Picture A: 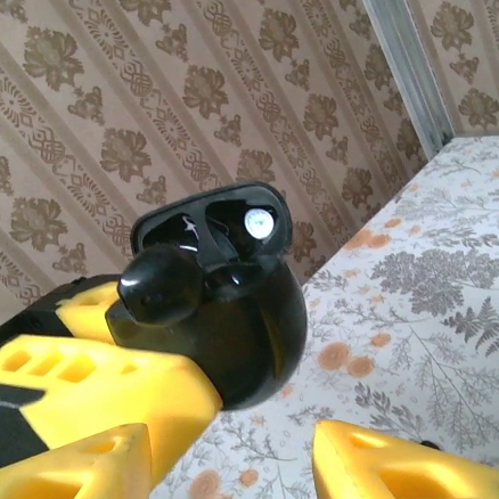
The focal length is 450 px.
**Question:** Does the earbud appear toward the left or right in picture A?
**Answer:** Left

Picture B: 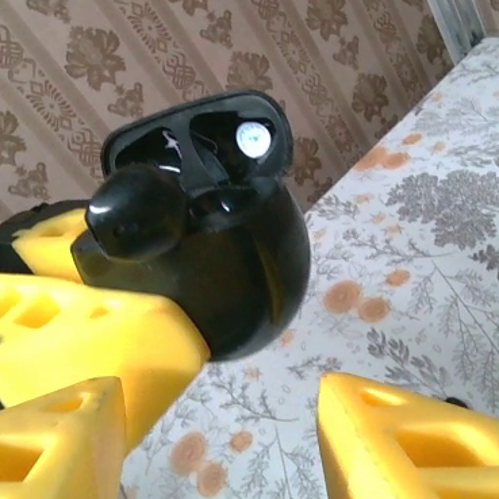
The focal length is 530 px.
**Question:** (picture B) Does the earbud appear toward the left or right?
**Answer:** Left

